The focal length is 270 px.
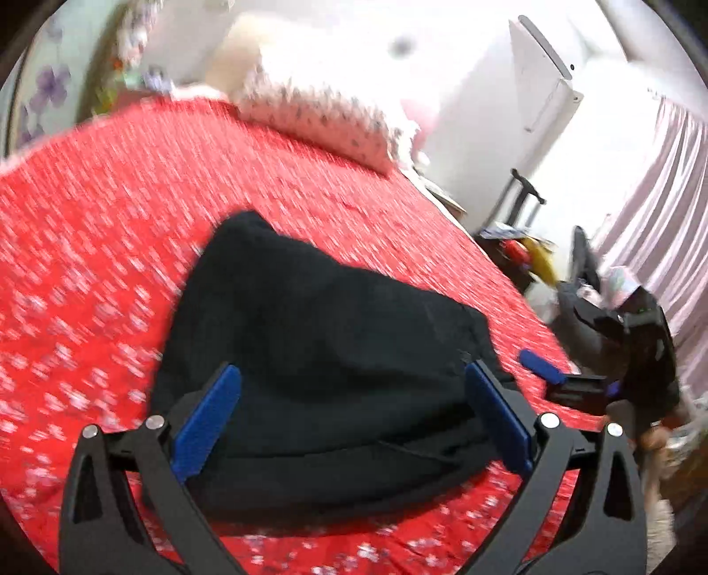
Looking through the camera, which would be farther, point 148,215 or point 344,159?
point 344,159

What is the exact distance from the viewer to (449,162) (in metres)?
1.787

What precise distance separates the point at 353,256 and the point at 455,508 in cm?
33.6

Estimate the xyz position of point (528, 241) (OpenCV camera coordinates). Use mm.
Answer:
(1075, -293, 1407)

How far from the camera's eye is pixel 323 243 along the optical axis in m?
0.379

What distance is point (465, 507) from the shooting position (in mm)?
135

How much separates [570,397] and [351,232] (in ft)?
1.318

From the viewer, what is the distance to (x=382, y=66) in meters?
1.287

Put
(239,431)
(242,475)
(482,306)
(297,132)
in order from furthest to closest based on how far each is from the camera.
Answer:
(297,132)
(482,306)
(239,431)
(242,475)

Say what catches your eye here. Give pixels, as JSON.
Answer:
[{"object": "black pants", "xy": [318, 354]}, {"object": "red bedspread", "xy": [110, 229]}]

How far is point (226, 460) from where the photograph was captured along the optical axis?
11.4cm

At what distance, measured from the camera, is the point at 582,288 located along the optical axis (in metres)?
1.035

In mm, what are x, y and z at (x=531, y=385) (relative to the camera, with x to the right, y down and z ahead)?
(288, 156, 352)

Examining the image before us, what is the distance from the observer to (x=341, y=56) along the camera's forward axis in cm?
120.1

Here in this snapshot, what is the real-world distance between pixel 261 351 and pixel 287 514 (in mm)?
103

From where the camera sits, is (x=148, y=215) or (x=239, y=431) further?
(x=148, y=215)

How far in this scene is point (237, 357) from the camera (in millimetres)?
159

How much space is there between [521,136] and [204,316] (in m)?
2.558
